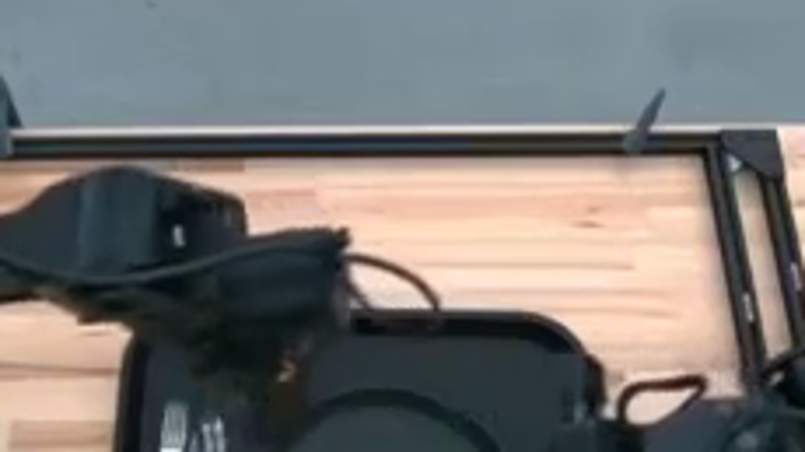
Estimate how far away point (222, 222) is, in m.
0.621
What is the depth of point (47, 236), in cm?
58.6
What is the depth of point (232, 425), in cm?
71.6
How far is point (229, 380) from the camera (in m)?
0.730
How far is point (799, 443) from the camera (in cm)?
69.2
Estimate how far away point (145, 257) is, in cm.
57.0
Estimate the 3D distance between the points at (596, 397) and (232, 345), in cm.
27.9
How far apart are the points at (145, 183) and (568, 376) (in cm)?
36.2
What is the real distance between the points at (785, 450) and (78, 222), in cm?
45.1
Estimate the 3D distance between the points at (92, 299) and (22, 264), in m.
0.045
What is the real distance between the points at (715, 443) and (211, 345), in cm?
30.7
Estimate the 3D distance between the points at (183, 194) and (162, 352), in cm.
11.8
